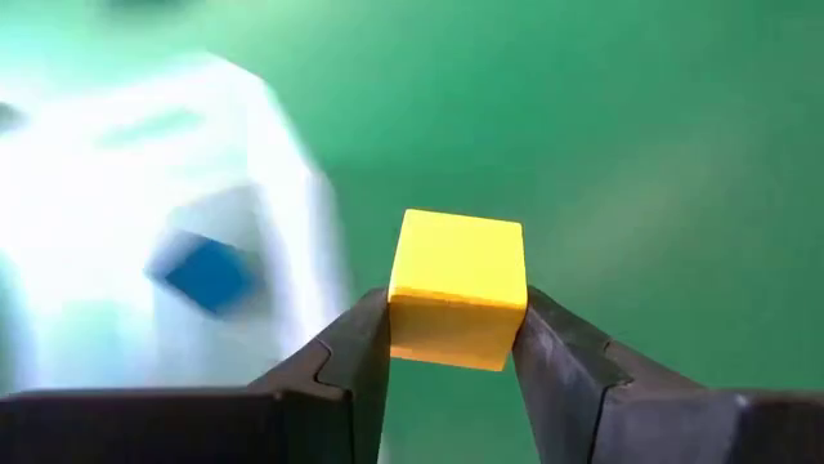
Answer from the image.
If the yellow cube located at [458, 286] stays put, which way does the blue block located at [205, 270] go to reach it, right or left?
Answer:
right
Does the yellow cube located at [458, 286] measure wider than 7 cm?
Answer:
no
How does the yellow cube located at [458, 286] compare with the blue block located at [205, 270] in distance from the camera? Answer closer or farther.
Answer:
closer
